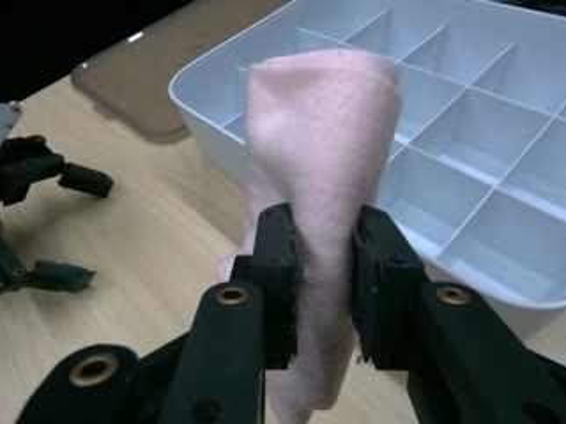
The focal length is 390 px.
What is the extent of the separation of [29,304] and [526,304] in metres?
0.32

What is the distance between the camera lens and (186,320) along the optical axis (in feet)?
0.87

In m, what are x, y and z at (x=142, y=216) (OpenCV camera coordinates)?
(-0.120, 0.004, 0.330)

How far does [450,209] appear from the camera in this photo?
26.5 centimetres

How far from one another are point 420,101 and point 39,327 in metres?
0.35

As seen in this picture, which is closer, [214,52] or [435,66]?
[214,52]

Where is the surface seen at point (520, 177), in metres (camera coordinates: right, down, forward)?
(0.172, -0.025, 0.275)

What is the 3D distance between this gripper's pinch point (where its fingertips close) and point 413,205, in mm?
200

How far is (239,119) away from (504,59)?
0.22 meters

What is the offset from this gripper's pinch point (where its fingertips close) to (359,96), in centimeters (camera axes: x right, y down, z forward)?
(0.5, -3.0, -3.5)

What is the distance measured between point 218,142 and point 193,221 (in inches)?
2.86

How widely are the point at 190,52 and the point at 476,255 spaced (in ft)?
1.36

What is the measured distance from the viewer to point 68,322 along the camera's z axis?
276 mm

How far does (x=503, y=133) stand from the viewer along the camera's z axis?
0.29m

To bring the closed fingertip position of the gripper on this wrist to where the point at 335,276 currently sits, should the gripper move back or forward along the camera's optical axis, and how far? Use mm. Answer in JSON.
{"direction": "back", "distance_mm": 30}

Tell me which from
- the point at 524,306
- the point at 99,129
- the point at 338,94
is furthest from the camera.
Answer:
the point at 99,129

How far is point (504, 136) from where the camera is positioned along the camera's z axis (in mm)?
289

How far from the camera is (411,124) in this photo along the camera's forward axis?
0.35 metres

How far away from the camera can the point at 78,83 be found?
47.5cm

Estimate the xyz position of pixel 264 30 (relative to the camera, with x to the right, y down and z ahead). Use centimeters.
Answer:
(-1.7, -16.9, 35.8)

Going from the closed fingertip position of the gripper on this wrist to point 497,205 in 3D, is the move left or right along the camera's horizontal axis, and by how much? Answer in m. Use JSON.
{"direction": "right", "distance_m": 0.119}

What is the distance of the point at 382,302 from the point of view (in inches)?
2.74

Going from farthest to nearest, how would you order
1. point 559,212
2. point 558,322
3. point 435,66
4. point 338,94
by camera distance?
point 435,66 > point 559,212 > point 558,322 > point 338,94

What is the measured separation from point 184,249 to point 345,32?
29.4 centimetres

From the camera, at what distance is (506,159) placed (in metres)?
0.30

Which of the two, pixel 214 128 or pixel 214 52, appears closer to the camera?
pixel 214 128

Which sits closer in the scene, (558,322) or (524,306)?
(524,306)
